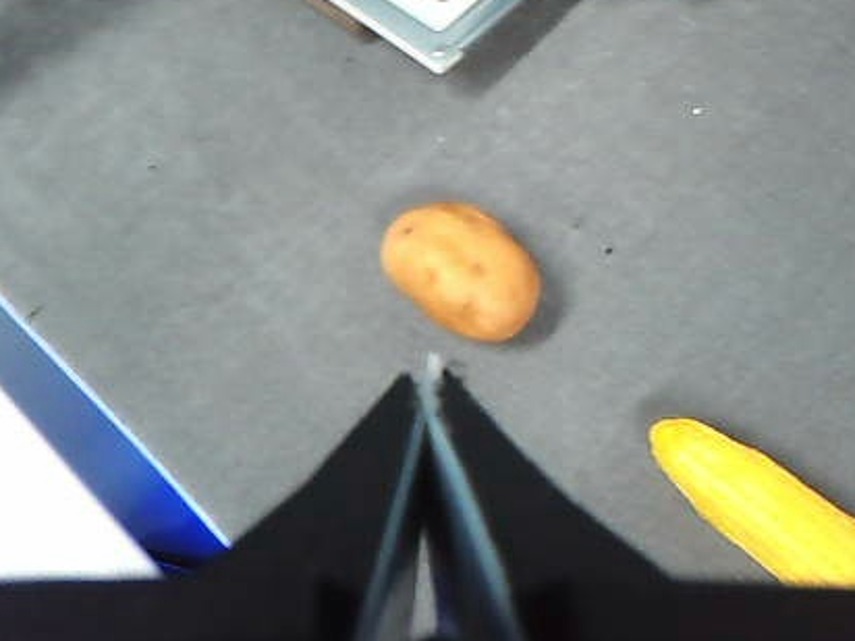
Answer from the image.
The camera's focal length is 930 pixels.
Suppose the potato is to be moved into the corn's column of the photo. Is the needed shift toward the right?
Yes.
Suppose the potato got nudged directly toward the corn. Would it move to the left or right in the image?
Right.
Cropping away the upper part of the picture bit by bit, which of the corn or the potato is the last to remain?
The corn.
